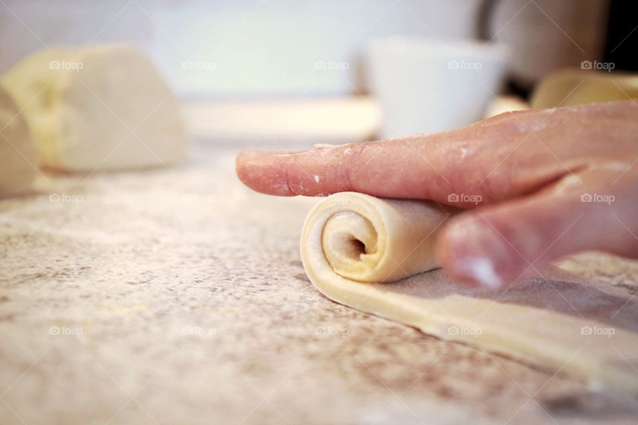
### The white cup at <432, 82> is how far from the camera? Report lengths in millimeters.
524

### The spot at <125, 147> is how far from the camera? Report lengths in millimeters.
429

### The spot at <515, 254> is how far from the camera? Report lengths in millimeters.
204

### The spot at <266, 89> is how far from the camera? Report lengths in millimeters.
654

